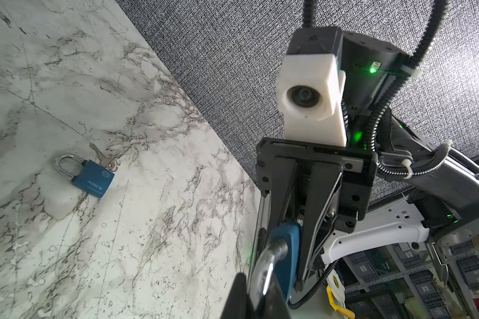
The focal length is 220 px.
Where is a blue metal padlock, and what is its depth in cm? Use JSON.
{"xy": [95, 177], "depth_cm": 27.4}
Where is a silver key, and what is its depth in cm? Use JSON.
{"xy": [110, 163], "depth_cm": 31.1}
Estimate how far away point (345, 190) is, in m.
0.178
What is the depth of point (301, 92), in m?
0.130
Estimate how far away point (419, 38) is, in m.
0.530
